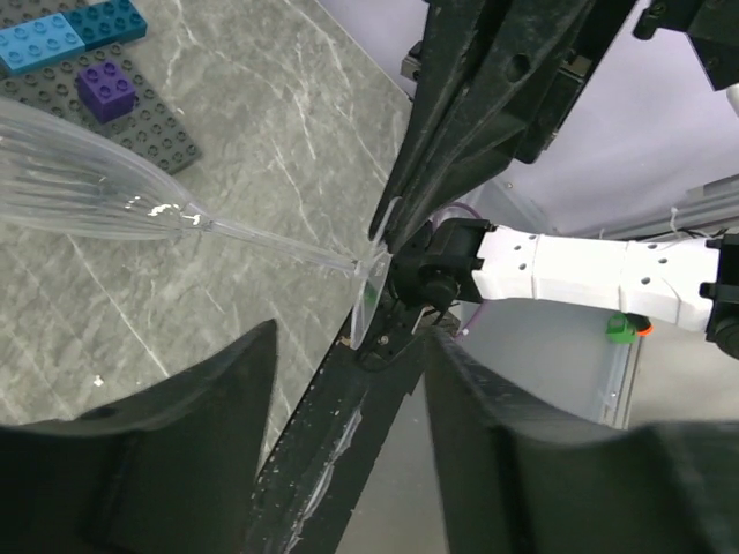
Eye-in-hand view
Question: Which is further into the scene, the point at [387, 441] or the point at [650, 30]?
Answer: point at [387, 441]

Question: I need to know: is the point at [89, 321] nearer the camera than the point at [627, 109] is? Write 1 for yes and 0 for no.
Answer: 1

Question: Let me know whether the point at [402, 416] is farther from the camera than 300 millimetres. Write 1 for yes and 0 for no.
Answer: 1

